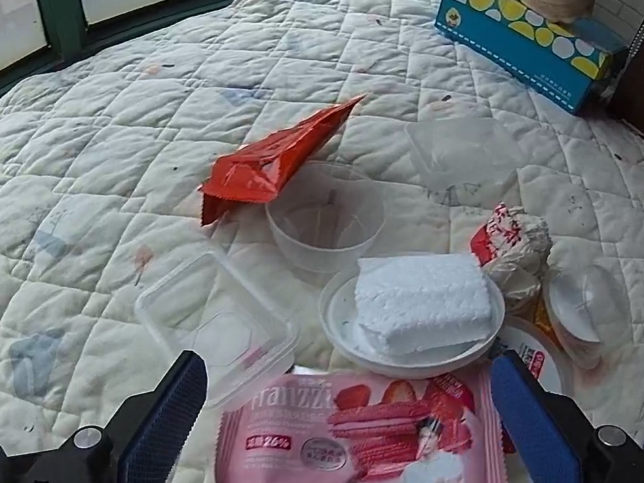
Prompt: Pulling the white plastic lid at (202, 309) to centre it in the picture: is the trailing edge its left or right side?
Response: left

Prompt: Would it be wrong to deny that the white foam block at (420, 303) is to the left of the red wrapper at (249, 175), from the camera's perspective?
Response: no

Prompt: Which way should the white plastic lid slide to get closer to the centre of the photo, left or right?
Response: right

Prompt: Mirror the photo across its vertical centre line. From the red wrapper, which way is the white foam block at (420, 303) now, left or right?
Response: left

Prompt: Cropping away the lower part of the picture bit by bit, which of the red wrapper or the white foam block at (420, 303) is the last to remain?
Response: the red wrapper

